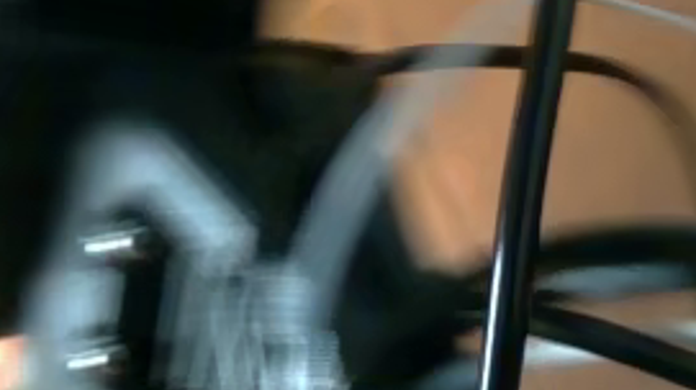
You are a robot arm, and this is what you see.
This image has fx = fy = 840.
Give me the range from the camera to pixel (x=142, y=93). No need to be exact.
Approx. 14 cm
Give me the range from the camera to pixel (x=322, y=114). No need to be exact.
Approx. 15 cm
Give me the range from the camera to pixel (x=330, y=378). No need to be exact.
Approx. 11 cm
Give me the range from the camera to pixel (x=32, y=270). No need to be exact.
Approx. 15 cm
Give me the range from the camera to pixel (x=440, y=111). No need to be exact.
Approx. 52 cm
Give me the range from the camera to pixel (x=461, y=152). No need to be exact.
Approx. 48 cm
